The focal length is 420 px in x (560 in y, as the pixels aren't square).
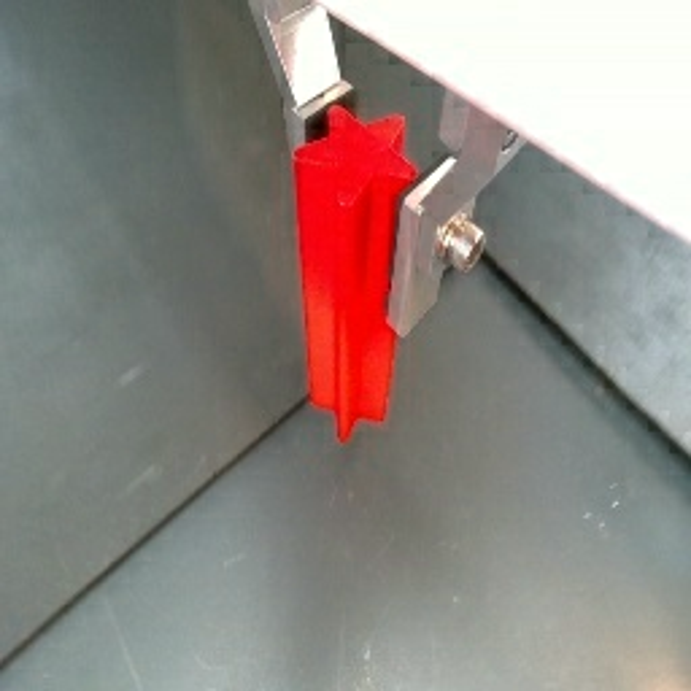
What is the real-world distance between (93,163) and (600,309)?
0.26m

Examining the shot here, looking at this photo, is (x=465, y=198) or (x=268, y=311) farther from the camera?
(x=268, y=311)

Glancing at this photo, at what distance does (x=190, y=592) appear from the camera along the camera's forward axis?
18.5cm

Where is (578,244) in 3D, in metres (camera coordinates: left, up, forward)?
(-0.141, 0.046, 0.244)

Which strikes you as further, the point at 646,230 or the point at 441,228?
the point at 646,230

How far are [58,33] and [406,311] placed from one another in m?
0.15

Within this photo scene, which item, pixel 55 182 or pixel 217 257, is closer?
pixel 55 182

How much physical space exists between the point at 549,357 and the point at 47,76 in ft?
0.87

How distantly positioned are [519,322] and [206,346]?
0.612 feet

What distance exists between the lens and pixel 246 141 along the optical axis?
0.19 metres

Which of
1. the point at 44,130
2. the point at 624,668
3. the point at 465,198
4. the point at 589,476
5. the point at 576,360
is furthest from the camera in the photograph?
the point at 576,360

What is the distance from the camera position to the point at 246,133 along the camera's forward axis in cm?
19.2

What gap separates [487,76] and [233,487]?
0.18m

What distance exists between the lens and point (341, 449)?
0.718 ft

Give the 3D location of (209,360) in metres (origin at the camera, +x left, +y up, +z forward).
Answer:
(0.059, -0.004, 0.193)

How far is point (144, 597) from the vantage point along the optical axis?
0.18 metres

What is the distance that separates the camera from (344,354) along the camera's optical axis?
0.14 m

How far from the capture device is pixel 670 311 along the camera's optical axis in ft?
0.72

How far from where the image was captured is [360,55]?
8.37 inches

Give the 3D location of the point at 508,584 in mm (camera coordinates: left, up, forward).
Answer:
(-79, -82, 194)

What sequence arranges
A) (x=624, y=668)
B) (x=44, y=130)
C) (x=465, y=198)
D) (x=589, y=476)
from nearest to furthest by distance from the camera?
(x=465, y=198) < (x=44, y=130) < (x=624, y=668) < (x=589, y=476)

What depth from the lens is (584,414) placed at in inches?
9.29

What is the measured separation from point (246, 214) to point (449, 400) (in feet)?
0.43
